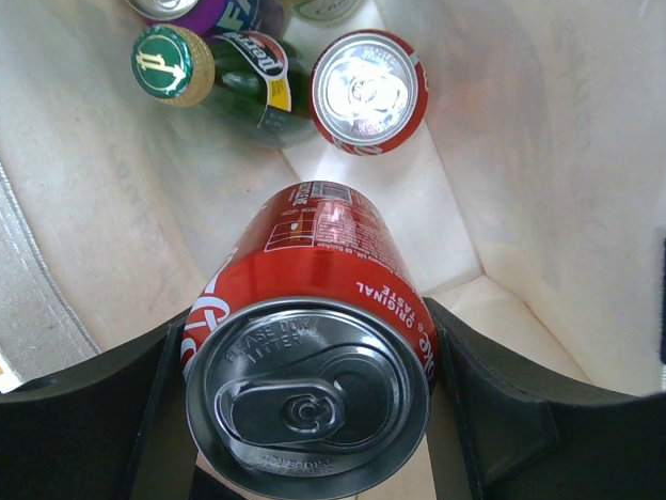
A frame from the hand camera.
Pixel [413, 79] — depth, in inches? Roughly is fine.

8 inches

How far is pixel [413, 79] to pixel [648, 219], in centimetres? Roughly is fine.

12 centimetres

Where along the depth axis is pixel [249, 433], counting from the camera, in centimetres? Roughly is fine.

9 centimetres

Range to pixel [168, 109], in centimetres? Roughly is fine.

23 centimetres

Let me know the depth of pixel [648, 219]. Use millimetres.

143 millimetres

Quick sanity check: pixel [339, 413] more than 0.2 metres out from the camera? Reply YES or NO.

NO

